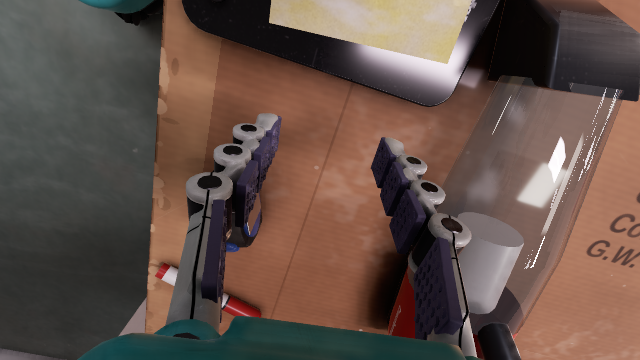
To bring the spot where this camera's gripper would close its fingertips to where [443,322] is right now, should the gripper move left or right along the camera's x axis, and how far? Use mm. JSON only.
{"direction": "right", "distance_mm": 27}

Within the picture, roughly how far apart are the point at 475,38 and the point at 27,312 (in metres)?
2.245

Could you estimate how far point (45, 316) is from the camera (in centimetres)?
144.8

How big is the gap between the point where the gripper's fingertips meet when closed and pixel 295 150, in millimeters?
114

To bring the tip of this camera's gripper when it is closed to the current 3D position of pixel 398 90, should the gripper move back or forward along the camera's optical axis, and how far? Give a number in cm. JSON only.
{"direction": "forward", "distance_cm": 6.8}

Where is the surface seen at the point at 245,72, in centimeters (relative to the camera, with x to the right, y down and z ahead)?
(-6.4, -9.2, 22.8)

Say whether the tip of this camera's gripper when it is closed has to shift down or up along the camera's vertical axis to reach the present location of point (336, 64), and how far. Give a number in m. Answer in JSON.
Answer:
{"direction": "up", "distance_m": 0.077}

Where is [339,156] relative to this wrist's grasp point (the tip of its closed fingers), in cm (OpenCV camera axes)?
(1.4, -1.0, 11.2)

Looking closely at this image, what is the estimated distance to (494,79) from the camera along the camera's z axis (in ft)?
0.671

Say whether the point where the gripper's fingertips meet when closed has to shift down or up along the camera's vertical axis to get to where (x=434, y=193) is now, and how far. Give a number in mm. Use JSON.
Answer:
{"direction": "down", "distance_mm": 19}

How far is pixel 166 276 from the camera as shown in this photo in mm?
306

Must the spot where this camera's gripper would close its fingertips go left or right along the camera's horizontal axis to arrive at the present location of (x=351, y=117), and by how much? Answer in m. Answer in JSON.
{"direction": "right", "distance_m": 0.024}

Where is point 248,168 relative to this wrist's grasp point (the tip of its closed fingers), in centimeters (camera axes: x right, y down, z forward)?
(-3.2, 0.8, -4.5)

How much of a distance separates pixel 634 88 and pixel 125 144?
4.230 ft

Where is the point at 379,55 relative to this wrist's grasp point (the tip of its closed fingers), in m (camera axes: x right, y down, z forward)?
(0.041, -0.083, 0.057)

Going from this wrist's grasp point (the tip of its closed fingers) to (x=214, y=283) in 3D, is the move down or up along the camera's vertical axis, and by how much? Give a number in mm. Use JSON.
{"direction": "down", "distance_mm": 37}

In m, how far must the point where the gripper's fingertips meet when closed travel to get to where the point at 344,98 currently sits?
0.108

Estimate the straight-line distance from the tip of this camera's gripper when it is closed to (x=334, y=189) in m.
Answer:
0.129

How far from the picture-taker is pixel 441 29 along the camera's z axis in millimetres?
198

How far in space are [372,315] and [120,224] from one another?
127.5 cm
